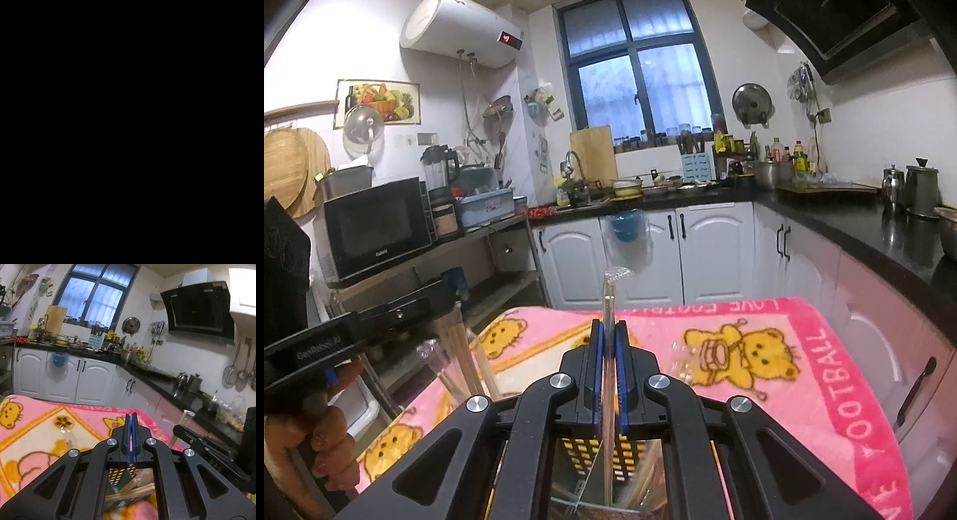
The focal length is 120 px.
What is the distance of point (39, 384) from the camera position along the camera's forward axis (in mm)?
1113

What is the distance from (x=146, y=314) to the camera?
1.787 meters

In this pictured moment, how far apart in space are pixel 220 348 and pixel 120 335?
1459mm

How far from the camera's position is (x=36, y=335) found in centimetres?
111.2

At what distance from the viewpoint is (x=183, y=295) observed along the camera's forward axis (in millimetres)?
853

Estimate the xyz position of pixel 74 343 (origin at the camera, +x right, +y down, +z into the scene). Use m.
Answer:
(-0.742, -0.673, 1.461)

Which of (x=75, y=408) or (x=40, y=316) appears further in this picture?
(x=40, y=316)

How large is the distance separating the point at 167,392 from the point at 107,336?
4.480 feet

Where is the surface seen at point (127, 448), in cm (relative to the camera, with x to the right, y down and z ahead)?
(0.0, 3.6, 7.1)

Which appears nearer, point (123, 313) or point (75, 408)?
point (75, 408)

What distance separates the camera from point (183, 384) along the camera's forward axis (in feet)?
3.421

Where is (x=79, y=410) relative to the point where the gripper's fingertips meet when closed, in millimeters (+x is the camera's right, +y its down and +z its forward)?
(-229, 57, 405)

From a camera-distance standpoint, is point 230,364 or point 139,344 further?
point 139,344

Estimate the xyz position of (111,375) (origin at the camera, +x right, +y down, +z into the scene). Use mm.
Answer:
(-196, -203, 1430)

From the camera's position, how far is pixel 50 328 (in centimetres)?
125.9

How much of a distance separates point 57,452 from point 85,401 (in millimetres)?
1210

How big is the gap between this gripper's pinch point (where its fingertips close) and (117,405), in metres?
1.165

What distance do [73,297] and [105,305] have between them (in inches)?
21.85

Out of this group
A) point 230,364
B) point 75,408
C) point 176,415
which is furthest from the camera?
point 230,364

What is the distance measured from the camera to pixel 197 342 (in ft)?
3.564

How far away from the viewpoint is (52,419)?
0.405 m

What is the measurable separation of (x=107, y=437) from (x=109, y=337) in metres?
1.573

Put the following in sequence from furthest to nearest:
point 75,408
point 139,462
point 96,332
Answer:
point 96,332, point 75,408, point 139,462

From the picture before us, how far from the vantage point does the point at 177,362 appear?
4.320 ft

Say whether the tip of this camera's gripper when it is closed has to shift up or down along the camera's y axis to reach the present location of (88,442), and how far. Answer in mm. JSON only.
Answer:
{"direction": "down", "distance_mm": 143}

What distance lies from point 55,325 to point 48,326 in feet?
0.345

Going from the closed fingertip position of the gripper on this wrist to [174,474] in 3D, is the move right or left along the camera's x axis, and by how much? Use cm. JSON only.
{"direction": "right", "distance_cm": 2.2}
